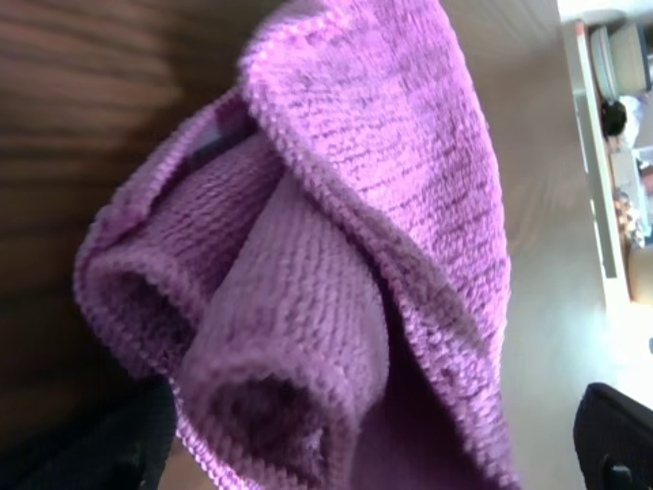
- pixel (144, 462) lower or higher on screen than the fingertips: lower
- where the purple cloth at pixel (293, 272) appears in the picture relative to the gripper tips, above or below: above
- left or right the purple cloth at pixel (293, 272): left
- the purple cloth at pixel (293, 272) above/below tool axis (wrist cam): 3.7 cm up
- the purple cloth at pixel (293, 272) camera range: 7.1 cm
